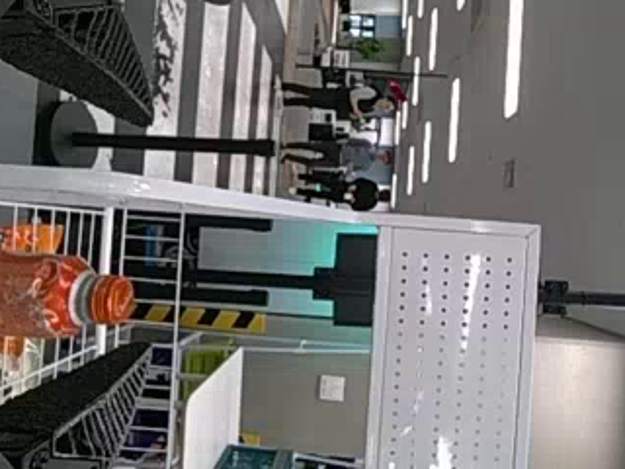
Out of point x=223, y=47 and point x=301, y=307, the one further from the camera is point x=223, y=47.
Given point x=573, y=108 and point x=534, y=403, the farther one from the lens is point x=573, y=108.
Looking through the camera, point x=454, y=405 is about 0.5 meters away.
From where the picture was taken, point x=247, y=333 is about 2.2 meters away.
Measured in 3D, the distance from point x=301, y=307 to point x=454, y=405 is 1.8 meters.
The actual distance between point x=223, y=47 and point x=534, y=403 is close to 3.5 meters.
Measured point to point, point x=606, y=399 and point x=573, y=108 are 2.1 meters apart.
